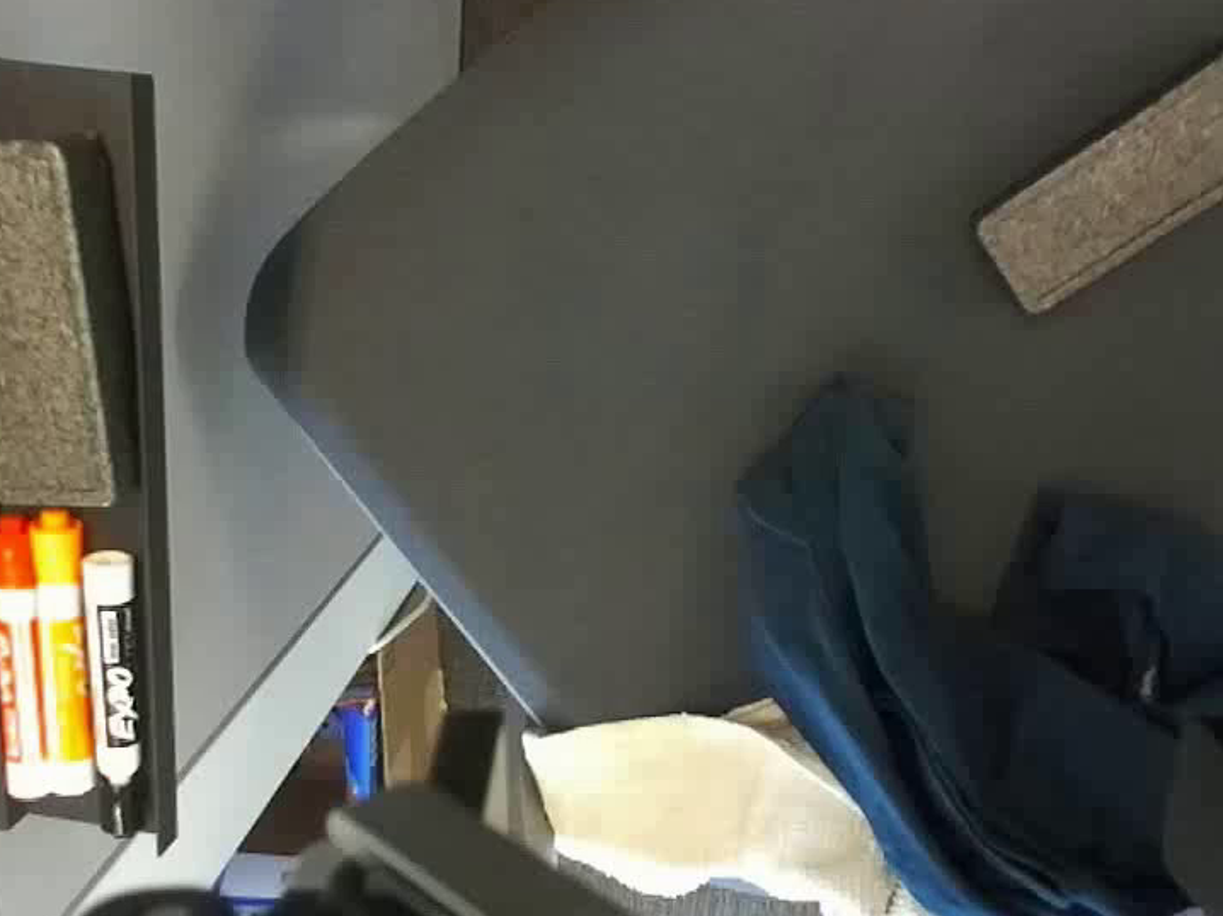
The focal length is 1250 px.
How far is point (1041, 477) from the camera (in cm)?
57.3
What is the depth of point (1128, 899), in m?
0.568
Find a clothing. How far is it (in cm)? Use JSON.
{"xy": [695, 799], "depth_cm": 65.7}
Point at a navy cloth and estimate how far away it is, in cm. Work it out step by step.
Position in the image: (983, 722)
Edge pixels: (924, 905), (1099, 497)
Size in pixels = sqrt((1099 - 924)**2 + (905 - 497)**2) = 444 px
Physical size ~ 21.4 cm
Depth = focal length * physical size / size in pixels = 1250 * 21.4 / 444 = 60.2 cm
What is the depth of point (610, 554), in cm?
63.2
